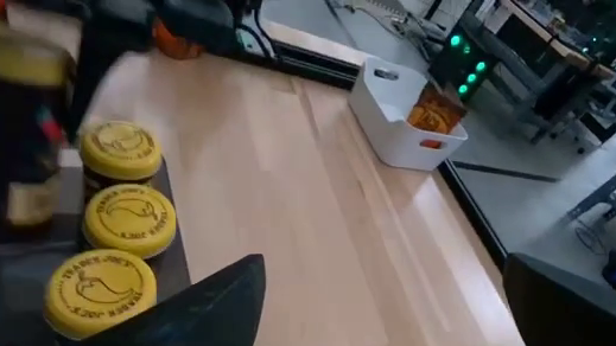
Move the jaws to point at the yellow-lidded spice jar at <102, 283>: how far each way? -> 5.3 inches left and 1.9 inches down, then it's aligned.
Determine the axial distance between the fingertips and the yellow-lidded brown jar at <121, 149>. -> 6.4 inches ahead.
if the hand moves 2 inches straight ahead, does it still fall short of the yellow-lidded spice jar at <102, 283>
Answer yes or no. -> yes
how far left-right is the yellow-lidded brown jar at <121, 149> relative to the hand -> From here, 6.4 inches left.
